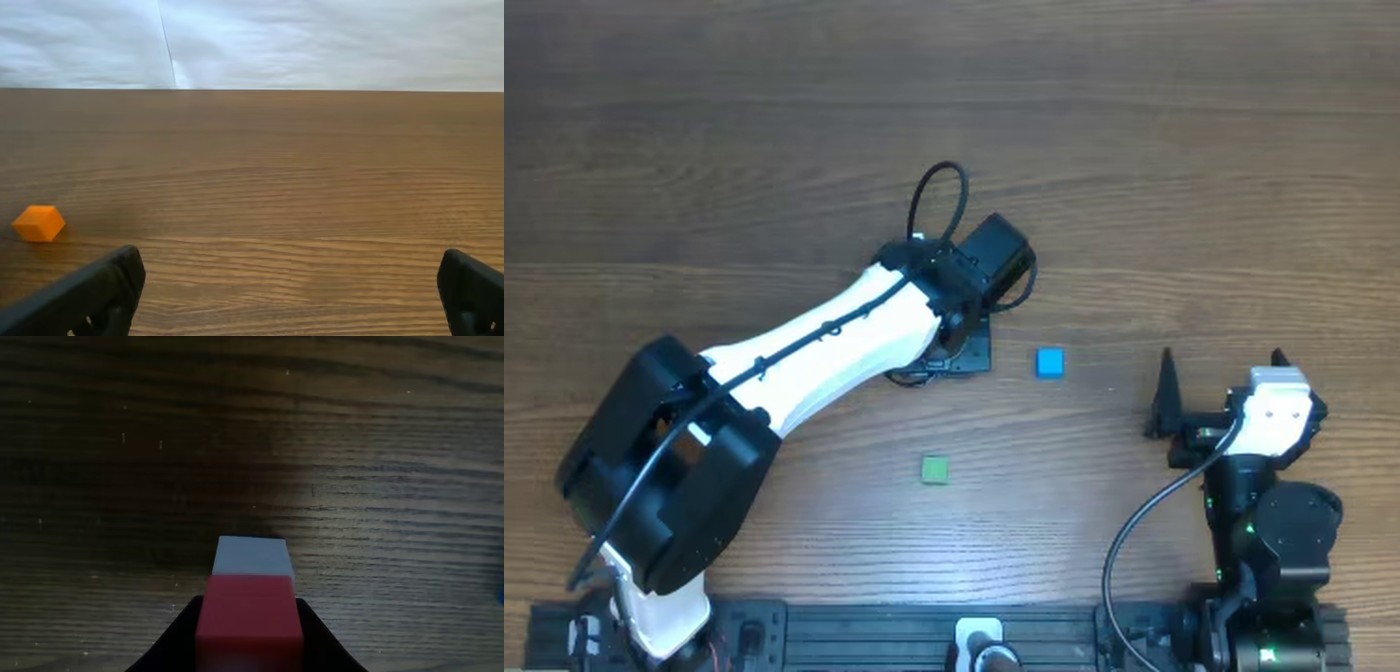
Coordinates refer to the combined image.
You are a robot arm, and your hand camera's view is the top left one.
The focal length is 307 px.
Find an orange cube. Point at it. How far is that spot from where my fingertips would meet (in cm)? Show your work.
Where the fingertips would meet: pixel (290, 265), depth ≈ 9.9 cm
Orange cube: pixel (38, 223), depth ≈ 29.6 cm
Ahead = object depth − fingertip depth = 29.6 − 9.9 = 19.7 cm
Right of the fingertips ≈ -24.6 cm
Down from the fingertips ≈ 2.1 cm
Total distance = √(ahead² + right² + down²) = √(19.7² + (-24.6)² + 2.1²) = 31.6 cm
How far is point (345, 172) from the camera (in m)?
0.402
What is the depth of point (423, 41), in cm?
55.5
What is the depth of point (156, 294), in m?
0.263
